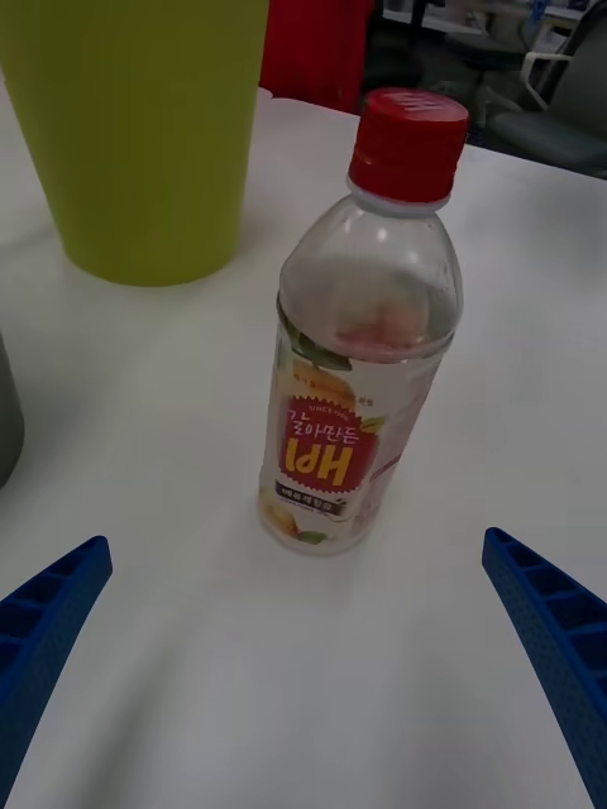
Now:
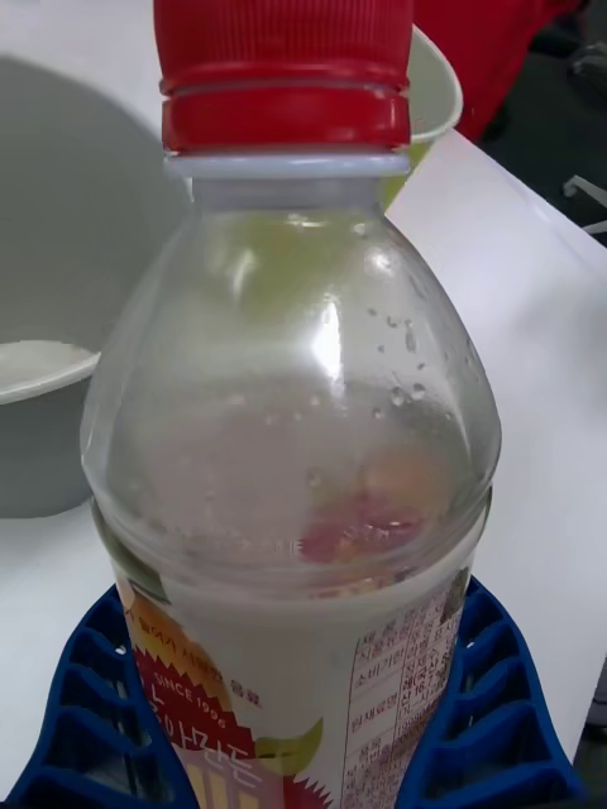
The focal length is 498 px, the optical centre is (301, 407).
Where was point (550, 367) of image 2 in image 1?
[518, 253]
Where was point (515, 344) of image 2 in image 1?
[469, 242]
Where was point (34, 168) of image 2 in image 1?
out of view
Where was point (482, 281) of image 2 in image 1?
hidden
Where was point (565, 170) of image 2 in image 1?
hidden
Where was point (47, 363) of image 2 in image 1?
out of view
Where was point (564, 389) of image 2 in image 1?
[544, 268]
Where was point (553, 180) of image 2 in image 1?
hidden
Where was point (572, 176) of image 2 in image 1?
hidden
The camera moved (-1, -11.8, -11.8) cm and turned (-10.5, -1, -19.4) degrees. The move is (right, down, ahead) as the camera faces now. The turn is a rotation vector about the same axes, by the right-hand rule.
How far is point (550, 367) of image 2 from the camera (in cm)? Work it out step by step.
In image 1: (518, 253)
Lens distortion: small
Without the rotation = (518, 253) rotated by (10.5, 1, 19.4) degrees = (600, 237)
Shift in y = 237 − 367 = -130 px
Pixels from centre = 237 − 407 = -170 px
Depth = (focal length × move down − pixels from centre × move ahead) ÷ shift = (498 × (-11.8) − (-170) × (-11.8)) ÷ (-130) = (-5876.4 − 2006) ÷ (-130) = -7882.4 ÷ (-130) = 60.6 cm
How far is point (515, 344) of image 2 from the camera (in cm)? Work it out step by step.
In image 1: (469, 242)
Lens distortion: small
Without the rotation = (469, 242) rotated by (10.5, 1, 19.4) degrees = (556, 208)
Shift in y = 208 − 344 = -136 px
Pixels from centre = 208 − 407 = -199 px
Depth = (focal length × move down − pixels from centre × move ahead) ÷ shift = (498 × (-11.8) − (-199) × (-11.8)) ÷ (-136) = (-5876.4 − 2348.2) ÷ (-136) = -8224.6 ÷ (-136) = 60.5 cm
